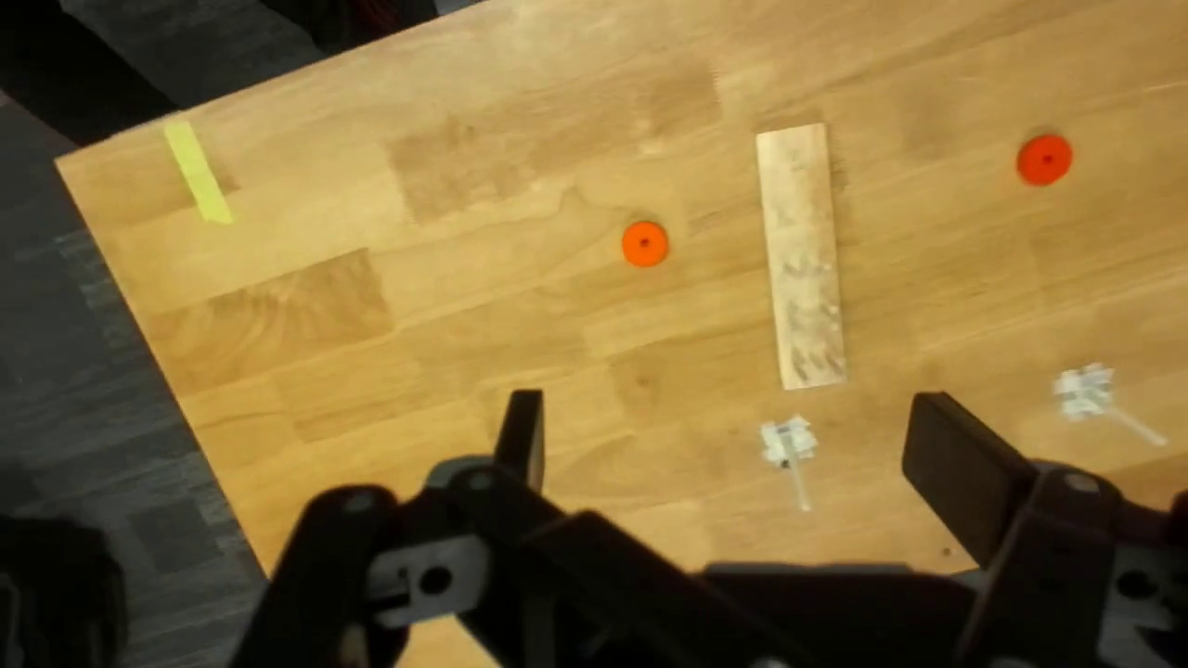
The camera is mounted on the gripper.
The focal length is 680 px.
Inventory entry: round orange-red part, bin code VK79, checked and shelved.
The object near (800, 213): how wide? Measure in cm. The object near (800, 213): about 5.6 cm.
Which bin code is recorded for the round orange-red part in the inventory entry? The recorded bin code is VK79.
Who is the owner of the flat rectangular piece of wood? The photo cannot tell
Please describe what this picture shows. A dark gripper is positioned above a table holding two round orange-red objects, a flat piece of wood, a strip of yellow tape and two whitish items with thin sticks.
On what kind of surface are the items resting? A wooden tabletop
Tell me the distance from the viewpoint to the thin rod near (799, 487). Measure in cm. Around 62.2 cm.
